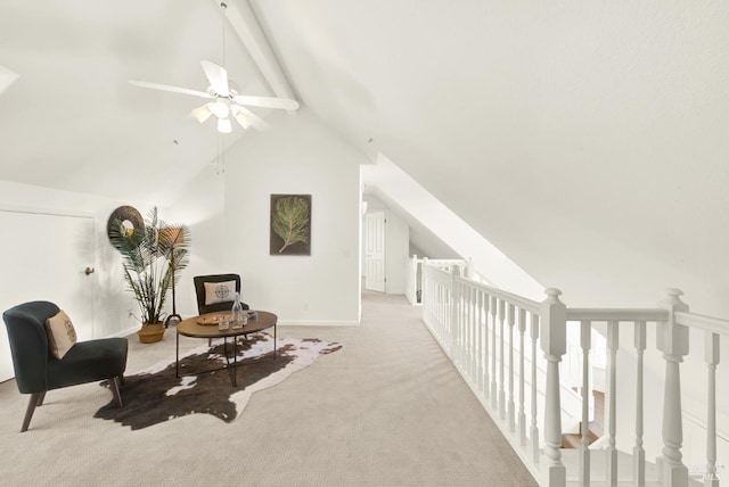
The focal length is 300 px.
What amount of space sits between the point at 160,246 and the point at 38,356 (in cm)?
234

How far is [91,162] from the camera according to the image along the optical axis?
317 centimetres

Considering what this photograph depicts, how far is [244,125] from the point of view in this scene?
251 centimetres

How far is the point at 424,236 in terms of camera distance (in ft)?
23.5

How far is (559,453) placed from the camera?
1270 millimetres

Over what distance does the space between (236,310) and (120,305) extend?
220 centimetres

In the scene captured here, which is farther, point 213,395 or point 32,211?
point 32,211

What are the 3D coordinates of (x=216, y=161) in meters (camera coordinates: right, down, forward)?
(-2.24, -1.26, 4.56)

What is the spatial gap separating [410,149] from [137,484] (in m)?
3.02

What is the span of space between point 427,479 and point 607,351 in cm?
110

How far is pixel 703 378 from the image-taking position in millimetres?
1651

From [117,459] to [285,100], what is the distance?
2.48 metres

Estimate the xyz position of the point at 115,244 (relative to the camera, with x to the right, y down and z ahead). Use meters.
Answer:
(-3.11, 0.01, 3.75)

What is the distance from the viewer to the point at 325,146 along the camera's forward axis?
14.7 feet

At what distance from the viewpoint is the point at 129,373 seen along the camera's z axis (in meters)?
2.81

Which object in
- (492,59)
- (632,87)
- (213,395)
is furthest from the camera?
(213,395)

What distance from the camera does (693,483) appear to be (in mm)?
1236

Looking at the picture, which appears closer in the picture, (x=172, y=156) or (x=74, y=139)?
(x=74, y=139)

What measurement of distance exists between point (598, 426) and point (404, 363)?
9.50 feet

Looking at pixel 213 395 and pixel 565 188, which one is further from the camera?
pixel 213 395

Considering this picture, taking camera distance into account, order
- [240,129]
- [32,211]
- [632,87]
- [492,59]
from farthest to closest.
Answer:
[240,129], [32,211], [492,59], [632,87]

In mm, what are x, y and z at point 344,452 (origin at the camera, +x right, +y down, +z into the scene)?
(-118, 1235, 1773)

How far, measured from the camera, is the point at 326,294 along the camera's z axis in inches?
177
